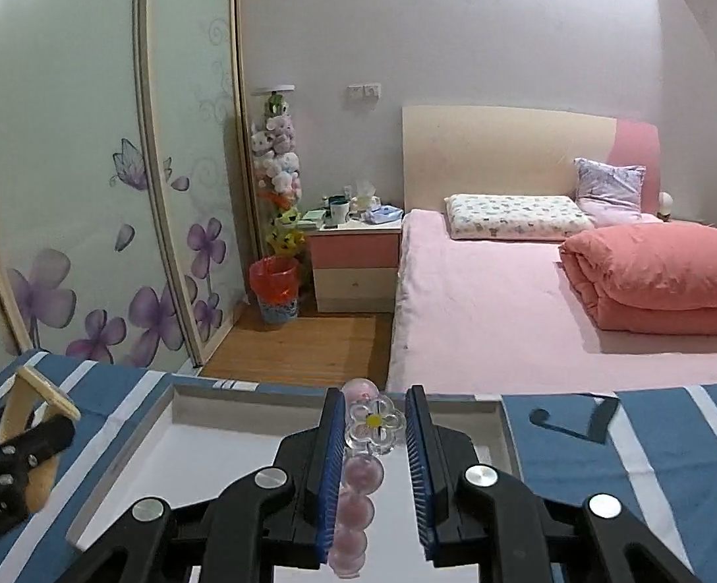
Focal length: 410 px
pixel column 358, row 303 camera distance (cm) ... 208
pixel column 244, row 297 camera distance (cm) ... 223
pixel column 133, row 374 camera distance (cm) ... 46
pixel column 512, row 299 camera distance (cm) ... 123
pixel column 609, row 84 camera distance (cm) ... 172
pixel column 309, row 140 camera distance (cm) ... 211
